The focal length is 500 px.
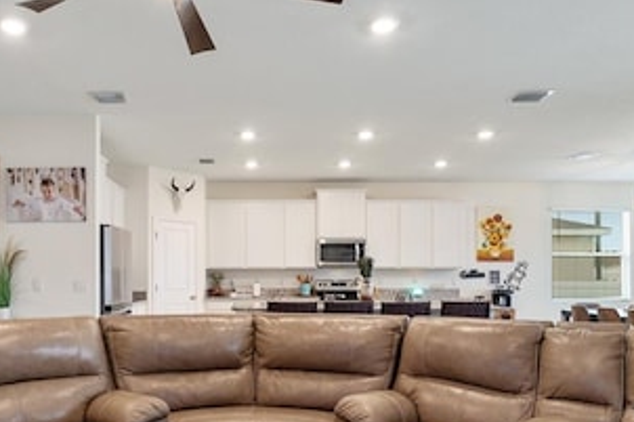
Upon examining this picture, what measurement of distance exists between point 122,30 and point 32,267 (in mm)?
2538

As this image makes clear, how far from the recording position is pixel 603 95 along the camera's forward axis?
4.43 metres

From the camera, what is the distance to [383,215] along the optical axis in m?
7.61

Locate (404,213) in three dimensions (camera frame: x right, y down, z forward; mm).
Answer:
(1208, 100, 7681)

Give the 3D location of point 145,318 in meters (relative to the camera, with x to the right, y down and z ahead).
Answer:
(-1.08, 0.67, 2.91)

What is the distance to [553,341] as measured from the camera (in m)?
2.53

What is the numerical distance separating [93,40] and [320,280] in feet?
17.6

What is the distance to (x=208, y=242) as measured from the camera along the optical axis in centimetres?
726

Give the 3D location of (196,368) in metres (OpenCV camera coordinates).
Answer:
(-0.75, 0.97, 2.86)

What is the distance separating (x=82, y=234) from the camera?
4.32m

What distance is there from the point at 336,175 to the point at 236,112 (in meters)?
3.17

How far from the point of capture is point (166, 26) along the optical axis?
289 centimetres

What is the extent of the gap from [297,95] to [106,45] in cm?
153

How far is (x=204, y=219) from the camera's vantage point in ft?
23.1

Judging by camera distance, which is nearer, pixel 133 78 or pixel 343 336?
pixel 343 336

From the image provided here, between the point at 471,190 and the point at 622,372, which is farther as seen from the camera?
the point at 471,190

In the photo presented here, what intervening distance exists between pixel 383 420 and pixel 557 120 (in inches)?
146

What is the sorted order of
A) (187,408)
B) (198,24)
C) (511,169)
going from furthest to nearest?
(511,169) > (187,408) > (198,24)

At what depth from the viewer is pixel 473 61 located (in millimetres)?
3624

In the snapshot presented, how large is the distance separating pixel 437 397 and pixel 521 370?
431 mm

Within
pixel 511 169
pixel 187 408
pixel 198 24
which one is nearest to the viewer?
pixel 198 24

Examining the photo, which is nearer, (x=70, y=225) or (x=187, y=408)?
(x=187, y=408)

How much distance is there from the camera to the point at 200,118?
458cm
